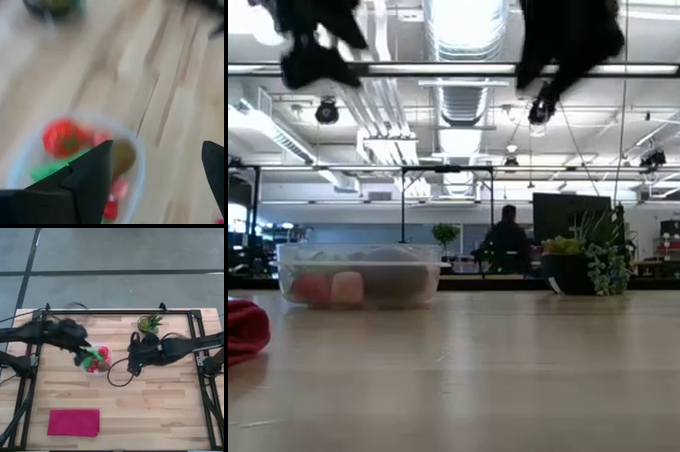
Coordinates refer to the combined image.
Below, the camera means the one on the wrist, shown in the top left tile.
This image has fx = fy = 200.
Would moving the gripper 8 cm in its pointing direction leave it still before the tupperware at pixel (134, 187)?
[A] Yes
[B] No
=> A
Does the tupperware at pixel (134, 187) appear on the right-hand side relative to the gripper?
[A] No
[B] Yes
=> A
